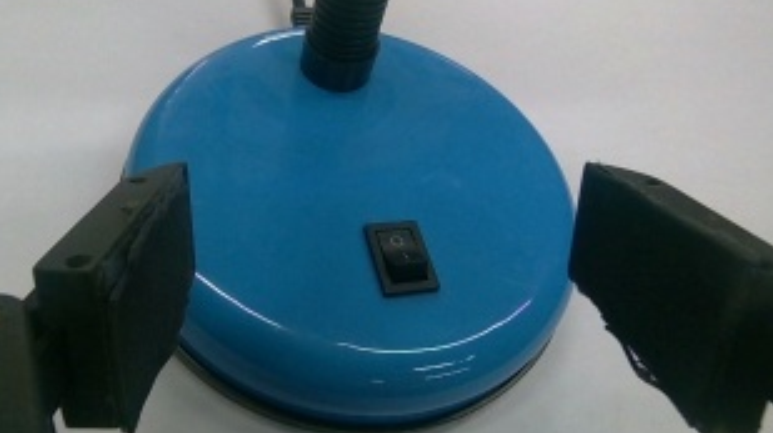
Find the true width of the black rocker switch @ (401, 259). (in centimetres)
around 1.5 cm
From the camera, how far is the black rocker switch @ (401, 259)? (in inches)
around 5.6 in
